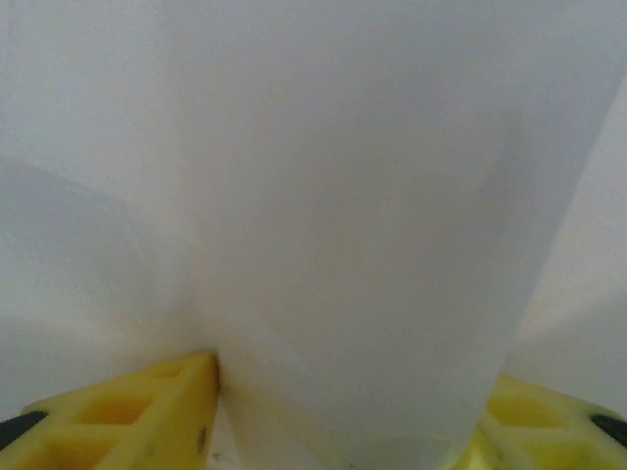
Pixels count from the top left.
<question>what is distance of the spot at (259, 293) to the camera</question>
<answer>7.4 centimetres</answer>
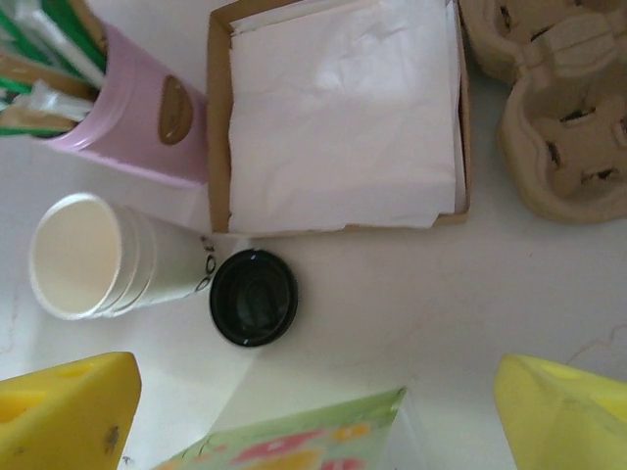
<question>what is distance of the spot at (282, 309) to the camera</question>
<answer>35.4 centimetres</answer>
